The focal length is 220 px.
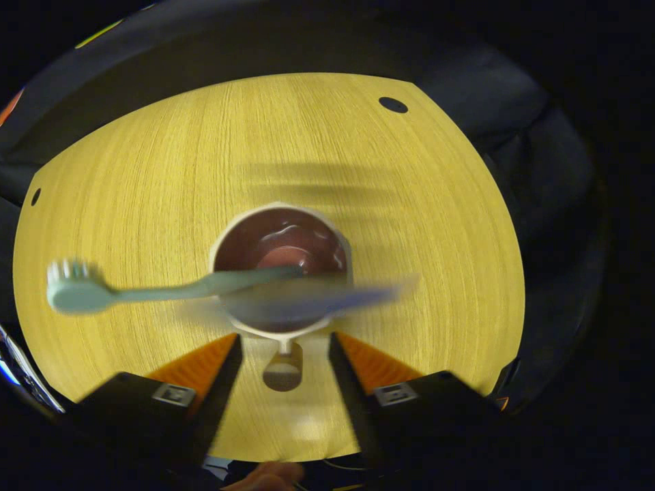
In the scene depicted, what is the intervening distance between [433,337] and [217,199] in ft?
1.170

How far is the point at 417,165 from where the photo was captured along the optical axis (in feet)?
1.044

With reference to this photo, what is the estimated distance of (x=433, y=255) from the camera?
28.2 centimetres

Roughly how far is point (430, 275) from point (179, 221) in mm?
339

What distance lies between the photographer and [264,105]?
293 millimetres

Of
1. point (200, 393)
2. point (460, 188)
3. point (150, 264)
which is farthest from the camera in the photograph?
point (460, 188)

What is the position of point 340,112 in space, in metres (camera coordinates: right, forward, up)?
(0.035, 0.317, 0.262)

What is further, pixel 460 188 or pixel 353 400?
pixel 460 188

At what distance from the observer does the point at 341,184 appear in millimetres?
280

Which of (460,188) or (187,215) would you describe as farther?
(460,188)

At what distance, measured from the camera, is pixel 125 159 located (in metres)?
0.228

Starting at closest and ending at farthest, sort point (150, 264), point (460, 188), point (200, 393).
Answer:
point (200, 393) → point (150, 264) → point (460, 188)

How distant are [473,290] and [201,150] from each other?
0.480m

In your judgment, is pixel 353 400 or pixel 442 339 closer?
pixel 353 400

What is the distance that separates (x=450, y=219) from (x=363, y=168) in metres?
0.162

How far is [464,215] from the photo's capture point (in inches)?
12.29

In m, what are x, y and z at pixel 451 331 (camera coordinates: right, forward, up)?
(0.186, 0.257, -0.135)

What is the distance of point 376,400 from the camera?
6.5 centimetres

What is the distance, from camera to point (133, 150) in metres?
0.233

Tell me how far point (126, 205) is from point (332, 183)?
0.308 metres

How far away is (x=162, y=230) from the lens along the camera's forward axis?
219 mm

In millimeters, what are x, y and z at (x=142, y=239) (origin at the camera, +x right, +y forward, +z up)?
(-238, 209, 10)

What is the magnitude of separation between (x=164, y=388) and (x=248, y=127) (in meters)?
0.365
